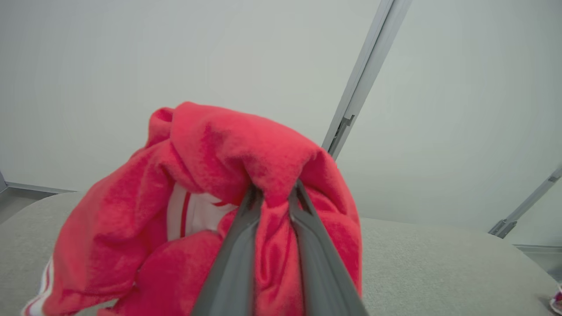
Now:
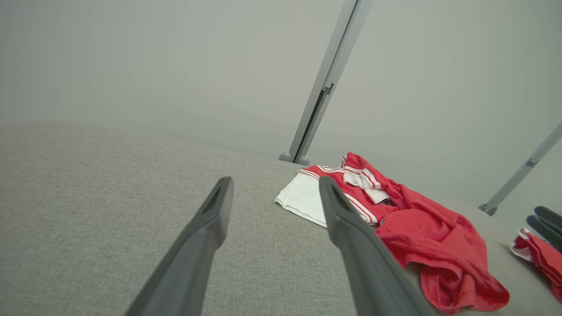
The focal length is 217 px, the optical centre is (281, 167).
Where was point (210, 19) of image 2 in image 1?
[225, 55]
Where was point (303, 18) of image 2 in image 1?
[324, 49]
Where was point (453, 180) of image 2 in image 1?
[475, 199]
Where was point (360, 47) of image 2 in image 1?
[384, 75]
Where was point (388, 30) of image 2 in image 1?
[414, 56]
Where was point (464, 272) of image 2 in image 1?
out of view
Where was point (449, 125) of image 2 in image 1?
[473, 147]
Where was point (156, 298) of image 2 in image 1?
on the gripper
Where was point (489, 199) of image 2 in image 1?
[509, 214]
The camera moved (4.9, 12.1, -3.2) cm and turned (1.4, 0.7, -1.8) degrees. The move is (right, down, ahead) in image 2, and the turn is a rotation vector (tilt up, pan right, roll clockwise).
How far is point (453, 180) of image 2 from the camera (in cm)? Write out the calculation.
Same point in image 1: (475, 199)
Lens distortion: too large to triangulate
Depth by eye ≈ 90.9 cm
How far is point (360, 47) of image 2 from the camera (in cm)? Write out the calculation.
Same point in image 1: (384, 75)
Lens distortion: small
Corrected for the turn = (384, 75) rotated by (-1.4, -0.7, 1.8) degrees = (382, 85)
Parallax in y = 85 - 47 = 38 px
Pixels from centre = 85 - 167 = -82 px
Depth = (focal length × move down - pixels from centre × move ahead) / parallax = (217 × 12.1 - (-82) × (-3.2)) / 38 = (2625.7 - 262.4) / 38 = 2363.3 / 38 = 62.2 cm
